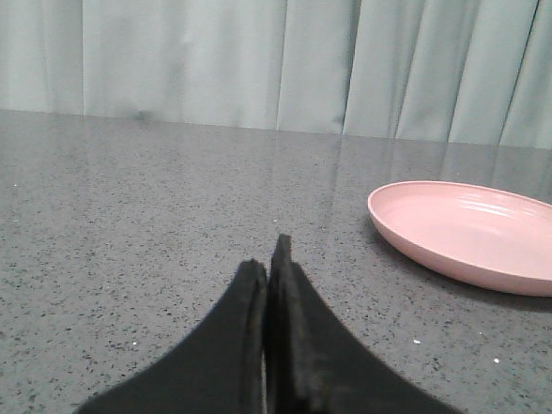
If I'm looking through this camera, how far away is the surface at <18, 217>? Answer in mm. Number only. 388
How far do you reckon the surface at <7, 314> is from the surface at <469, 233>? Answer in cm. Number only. 37.2
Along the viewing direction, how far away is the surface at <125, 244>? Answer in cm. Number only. 35.9
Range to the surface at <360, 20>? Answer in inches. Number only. 28.3
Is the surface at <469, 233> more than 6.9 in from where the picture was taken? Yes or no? Yes.
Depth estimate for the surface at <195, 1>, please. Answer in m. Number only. 0.706
